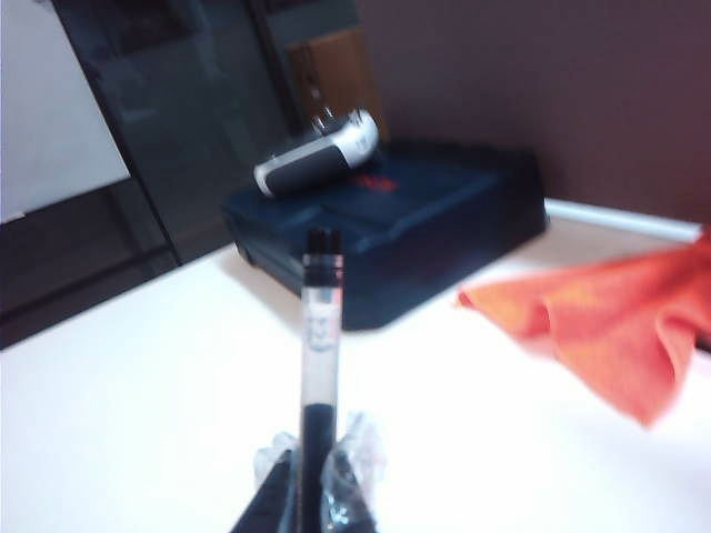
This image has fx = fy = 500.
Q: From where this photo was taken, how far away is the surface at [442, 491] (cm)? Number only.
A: 30.2
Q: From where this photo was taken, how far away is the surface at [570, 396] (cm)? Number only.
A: 34.0
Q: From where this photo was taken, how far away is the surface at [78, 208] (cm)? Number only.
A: 221.1
